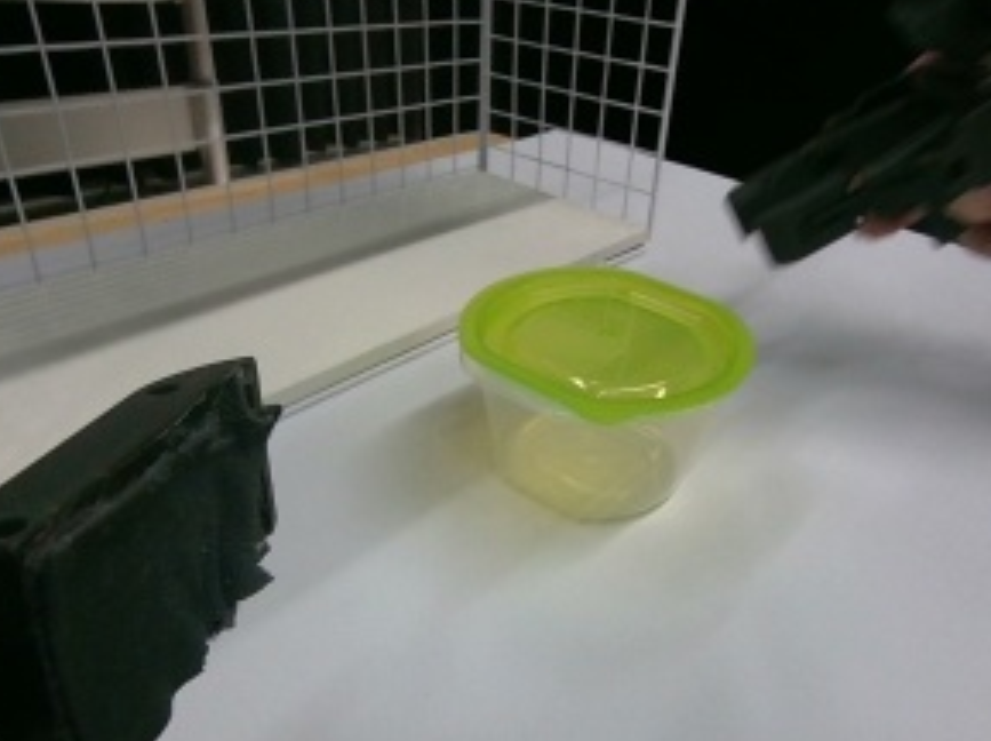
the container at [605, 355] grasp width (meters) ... 0.092
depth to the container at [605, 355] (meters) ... 0.293
